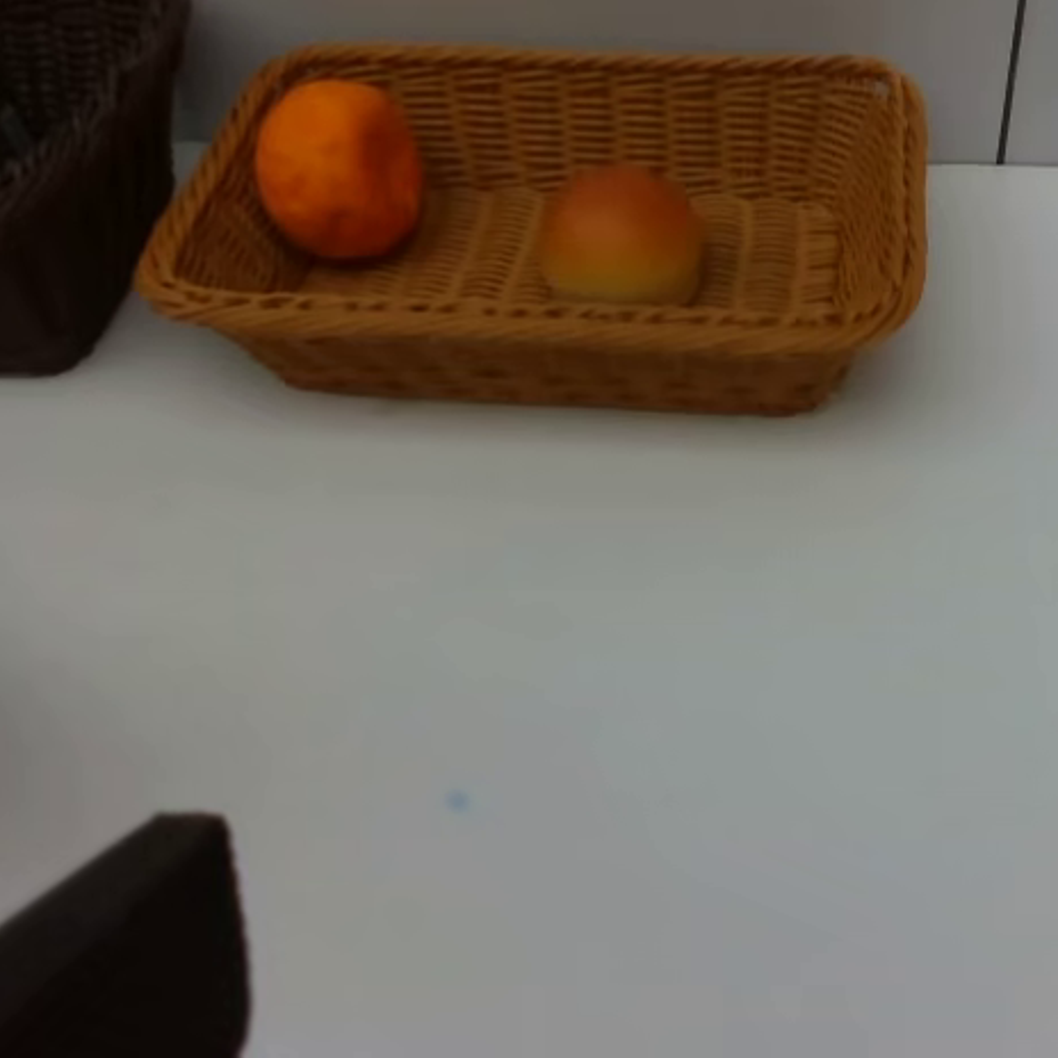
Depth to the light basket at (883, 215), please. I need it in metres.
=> around 0.548 m
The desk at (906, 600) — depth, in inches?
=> around 18.8 in
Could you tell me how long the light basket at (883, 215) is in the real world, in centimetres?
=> around 29.4 cm
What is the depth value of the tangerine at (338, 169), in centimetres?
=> around 56.4 cm
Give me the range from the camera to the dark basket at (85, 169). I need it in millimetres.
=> around 530 mm
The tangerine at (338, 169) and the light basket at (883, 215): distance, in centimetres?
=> around 22.2 cm
